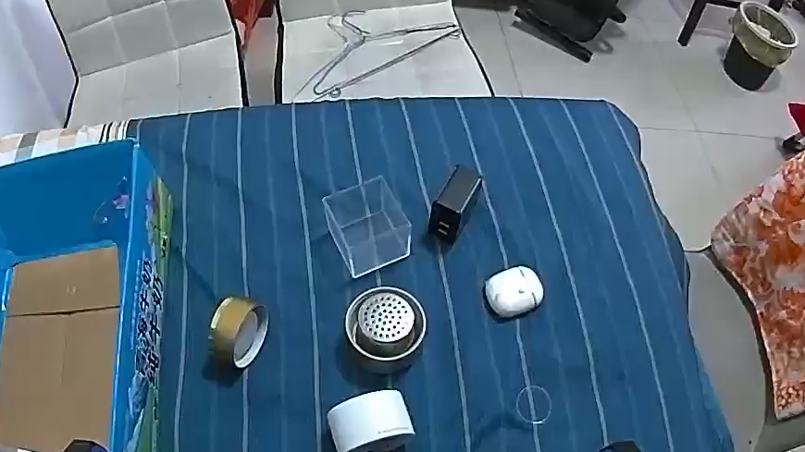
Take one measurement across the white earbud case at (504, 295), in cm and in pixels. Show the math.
Physical span ≈ 5.8 cm
Edges: (486, 304), (540, 281)
Span in the image = sqrt((540 - 486)^2 + (304 - 281)^2) = 59 px
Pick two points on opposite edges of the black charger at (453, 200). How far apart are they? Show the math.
Physical span ≈ 7.8 cm
Edges: (436, 237), (469, 167)
Span in the image = sqrt((469 - 436)^2 + (237 - 167)^2) = 77 px
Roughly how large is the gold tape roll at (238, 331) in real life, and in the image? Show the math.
Physical span ≈ 6.4 cm
Edges: (230, 368), (244, 297)
Span in the image = sqrt((244 - 230)^2 + (368 - 297)^2) = 72 px
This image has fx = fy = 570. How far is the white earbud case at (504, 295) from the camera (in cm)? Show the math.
Distance from the camera = focal length * physical span / span in the image = 570 * 5.8 / 59 = 56.0 cm
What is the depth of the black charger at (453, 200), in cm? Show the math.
Distance from the camera = focal length * physical span / span in the image = 570 * 7.8 / 77 = 57.7 cm
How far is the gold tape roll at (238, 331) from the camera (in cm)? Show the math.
Distance from the camera = focal length * physical span / span in the image = 570 * 6.4 / 72 = 50.7 cm
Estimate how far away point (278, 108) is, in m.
0.664
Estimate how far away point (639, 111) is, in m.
1.561
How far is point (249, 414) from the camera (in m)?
0.505
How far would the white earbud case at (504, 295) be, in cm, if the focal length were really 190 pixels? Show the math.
Distance from the camera = focal length * physical span / span in the image = 190 * 5.8 / 59 = 18.7 cm
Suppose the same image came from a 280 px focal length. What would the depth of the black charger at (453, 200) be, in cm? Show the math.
Distance from the camera = focal length * physical span / span in the image = 280 * 7.8 / 77 = 28.4 cm
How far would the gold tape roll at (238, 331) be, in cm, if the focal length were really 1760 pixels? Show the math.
Distance from the camera = focal length * physical span / span in the image = 1760 * 6.4 / 72 = 156.4 cm
